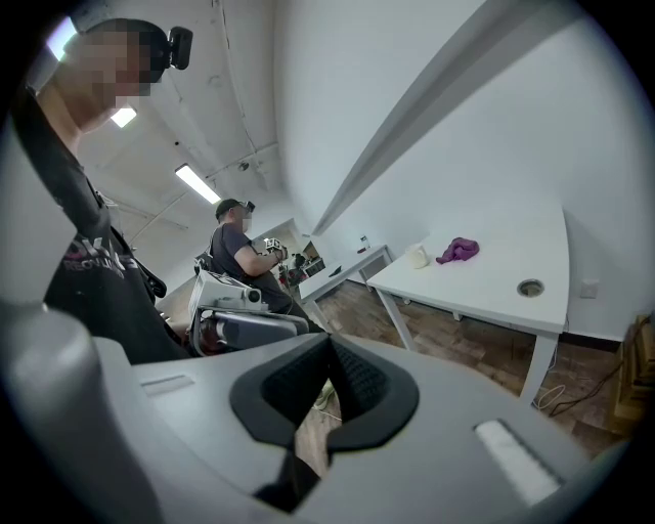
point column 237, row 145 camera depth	77 in
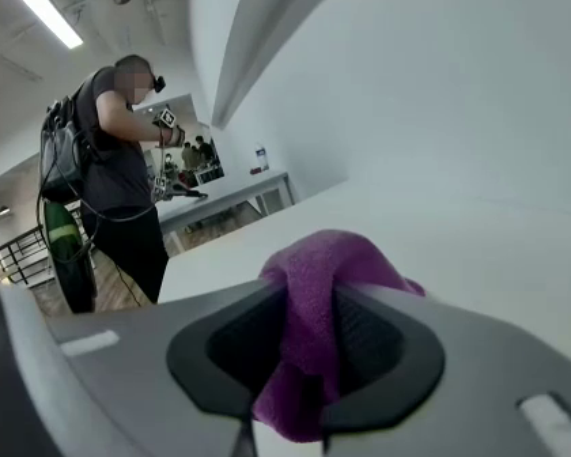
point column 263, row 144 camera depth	53 in
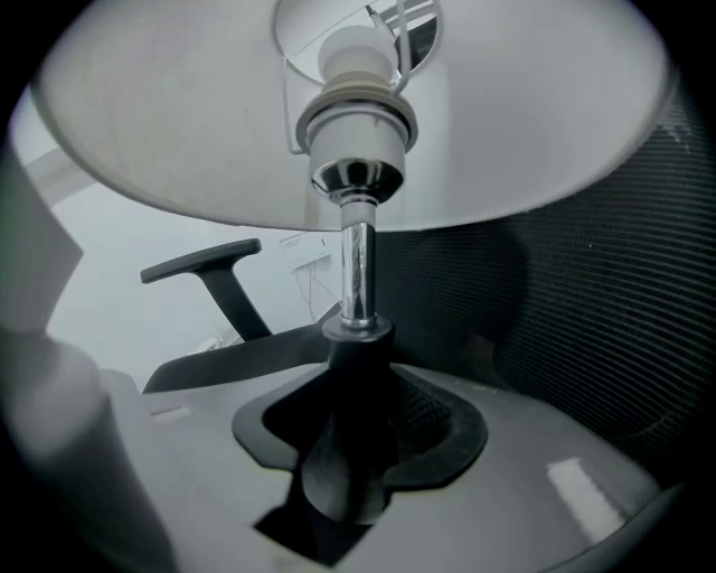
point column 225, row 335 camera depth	24 in
